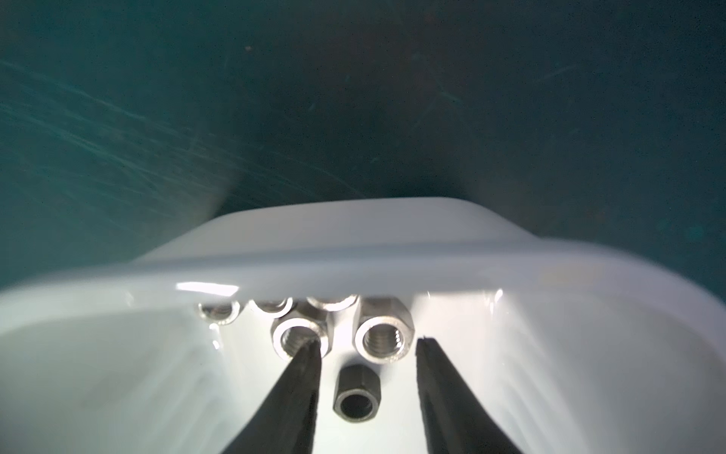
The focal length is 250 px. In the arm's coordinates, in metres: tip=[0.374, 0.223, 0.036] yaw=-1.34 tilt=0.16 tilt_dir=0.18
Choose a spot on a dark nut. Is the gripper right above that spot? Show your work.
Dark nut: pixel (357, 395)
Going straight down, the gripper lands at: (362, 349)
Gap right in the image ≈ -0.001 m
Gap up in the image ≈ -0.027 m
Image right, in the arm's axes = (cos(yaw), sin(yaw)) = (cos(-1.34), sin(-1.34)) = (0.229, -0.973)
Image up, in the arm's axes = (-sin(yaw), cos(yaw)) = (0.973, 0.229)
Move = gap right * image right + gap up * image up = -0.001 * (0.229, -0.973) + (-0.027) * (0.973, 0.229) = (-0.026, -0.005) m
New position = tip + move = (0.374, 0.223) + (-0.026, -0.005) = (0.348, 0.218) m
Length of the move = sqrt((-0.026)^2 + (-0.005)^2) = 0.026 m
Lined up (within 0.02 m)? 0.026 >= 0.02, so no
